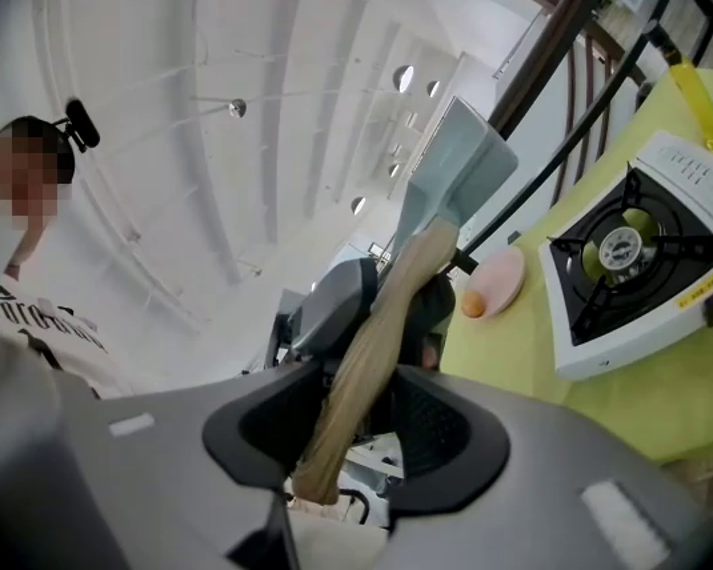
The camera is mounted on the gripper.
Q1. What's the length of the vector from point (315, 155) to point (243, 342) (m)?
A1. 4.69 m

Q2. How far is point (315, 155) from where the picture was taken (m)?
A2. 4.17 m

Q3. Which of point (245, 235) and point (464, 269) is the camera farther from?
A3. point (245, 235)

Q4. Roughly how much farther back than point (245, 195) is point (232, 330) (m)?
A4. 0.92 m

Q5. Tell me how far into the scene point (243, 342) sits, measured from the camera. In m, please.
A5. 4.20 m

